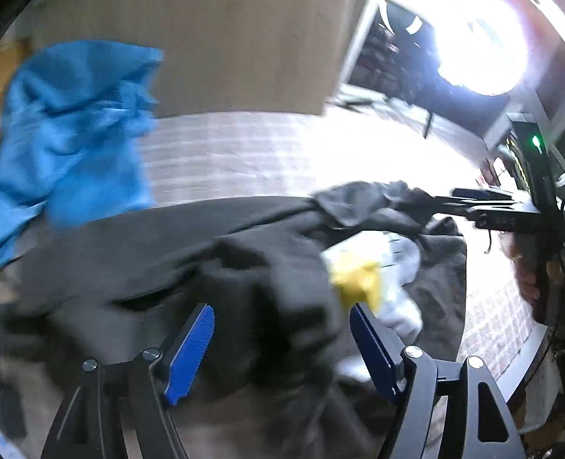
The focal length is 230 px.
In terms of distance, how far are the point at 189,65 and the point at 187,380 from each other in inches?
15.21

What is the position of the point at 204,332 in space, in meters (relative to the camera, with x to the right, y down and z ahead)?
(-0.034, 0.044, 0.089)

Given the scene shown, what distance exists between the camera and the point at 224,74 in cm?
30.0

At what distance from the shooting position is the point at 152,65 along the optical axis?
0.24 m

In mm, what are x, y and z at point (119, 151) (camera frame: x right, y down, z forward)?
(-193, -96, 216)

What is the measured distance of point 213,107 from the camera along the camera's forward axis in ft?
1.12

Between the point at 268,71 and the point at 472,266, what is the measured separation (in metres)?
0.51

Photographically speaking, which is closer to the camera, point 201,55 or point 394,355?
point 394,355

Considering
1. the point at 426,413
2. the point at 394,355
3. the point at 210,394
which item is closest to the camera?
the point at 426,413

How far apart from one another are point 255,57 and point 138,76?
7.17 inches

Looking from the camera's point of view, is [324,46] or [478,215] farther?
[324,46]

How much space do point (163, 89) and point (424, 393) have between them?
0.43m

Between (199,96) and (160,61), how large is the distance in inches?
3.73

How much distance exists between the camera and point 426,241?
21.0 cm

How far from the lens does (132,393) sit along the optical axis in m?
0.04

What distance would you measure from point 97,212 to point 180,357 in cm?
20.5

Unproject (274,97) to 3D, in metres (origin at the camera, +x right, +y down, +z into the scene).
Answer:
(-0.014, -0.226, 0.352)

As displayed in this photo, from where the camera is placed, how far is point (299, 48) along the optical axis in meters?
0.29

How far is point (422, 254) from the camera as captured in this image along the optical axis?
0.21 metres

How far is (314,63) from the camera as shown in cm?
31.1

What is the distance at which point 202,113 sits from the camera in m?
0.35

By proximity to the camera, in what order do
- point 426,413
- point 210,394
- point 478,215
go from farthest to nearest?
1. point 478,215
2. point 210,394
3. point 426,413

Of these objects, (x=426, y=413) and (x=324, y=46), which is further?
(x=324, y=46)
